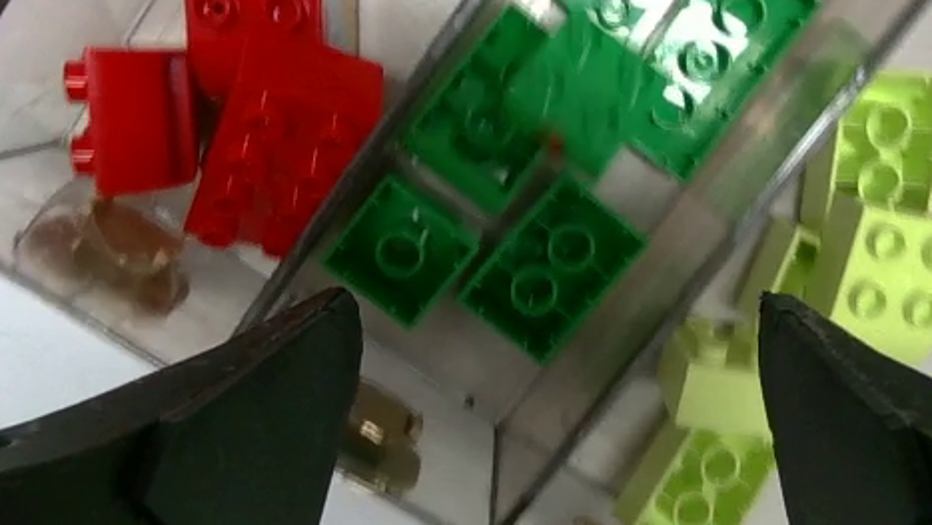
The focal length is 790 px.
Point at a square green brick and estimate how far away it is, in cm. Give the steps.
Location: (693, 488)
Opposite edges: (643, 455), (744, 516)
Apparent span = sqrt((744 - 643)**2 + (516 - 455)**2) = 118 px
Actual span ~ 3.6 cm
Depth = focal length * actual span / apparent span = 790 * 3.6 / 118 = 24.1 cm
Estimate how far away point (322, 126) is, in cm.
17.9
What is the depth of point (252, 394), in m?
0.103
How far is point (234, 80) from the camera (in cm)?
17.7
